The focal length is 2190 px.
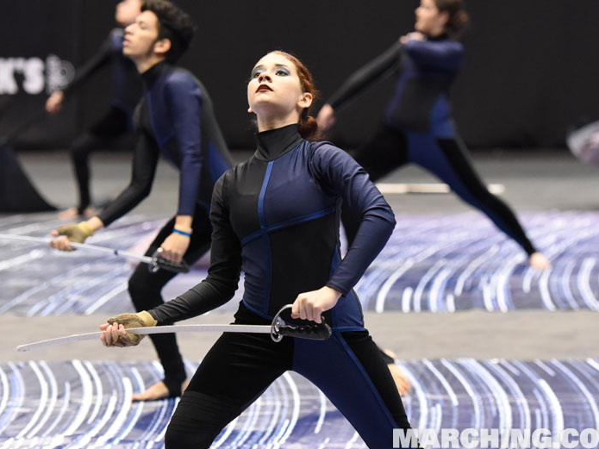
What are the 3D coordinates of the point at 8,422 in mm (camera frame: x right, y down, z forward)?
(-1083, 737, 8122)

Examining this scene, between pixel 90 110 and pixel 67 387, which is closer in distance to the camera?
pixel 67 387

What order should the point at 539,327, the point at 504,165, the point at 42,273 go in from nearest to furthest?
the point at 539,327
the point at 42,273
the point at 504,165

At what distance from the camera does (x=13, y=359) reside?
9.95m

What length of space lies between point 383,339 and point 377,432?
5053mm

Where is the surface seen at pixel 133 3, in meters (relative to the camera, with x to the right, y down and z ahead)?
(-1.16, -1.55, 15.29)

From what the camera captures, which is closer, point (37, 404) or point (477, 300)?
point (37, 404)

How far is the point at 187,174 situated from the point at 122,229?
30.1 feet

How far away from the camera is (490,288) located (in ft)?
42.9

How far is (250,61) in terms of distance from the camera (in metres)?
29.6

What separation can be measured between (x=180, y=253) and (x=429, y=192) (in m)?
14.5

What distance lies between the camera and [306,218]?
5684mm

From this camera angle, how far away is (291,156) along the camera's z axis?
19.0 ft

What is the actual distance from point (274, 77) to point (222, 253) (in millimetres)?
511

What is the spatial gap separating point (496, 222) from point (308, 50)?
16.0 meters

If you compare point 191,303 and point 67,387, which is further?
point 67,387

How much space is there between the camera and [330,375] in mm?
5683

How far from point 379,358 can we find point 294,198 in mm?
484

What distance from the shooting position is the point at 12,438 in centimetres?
777

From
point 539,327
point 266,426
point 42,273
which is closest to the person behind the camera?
point 266,426

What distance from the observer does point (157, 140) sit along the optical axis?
8.77 meters

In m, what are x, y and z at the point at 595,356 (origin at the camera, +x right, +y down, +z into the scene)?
(1.34, 0.60, 9.92)

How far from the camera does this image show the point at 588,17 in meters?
29.5
